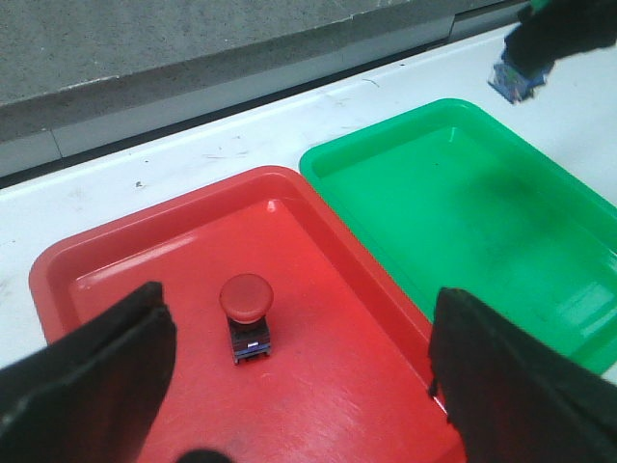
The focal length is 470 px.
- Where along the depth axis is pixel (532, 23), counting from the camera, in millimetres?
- about 344 millimetres
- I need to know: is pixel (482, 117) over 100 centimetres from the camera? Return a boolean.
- false
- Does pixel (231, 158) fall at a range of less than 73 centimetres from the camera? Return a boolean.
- true
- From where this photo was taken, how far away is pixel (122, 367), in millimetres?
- about 83 millimetres
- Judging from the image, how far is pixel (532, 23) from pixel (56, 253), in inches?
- about 16.3 inches
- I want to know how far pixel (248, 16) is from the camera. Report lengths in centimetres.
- about 57.2 centimetres
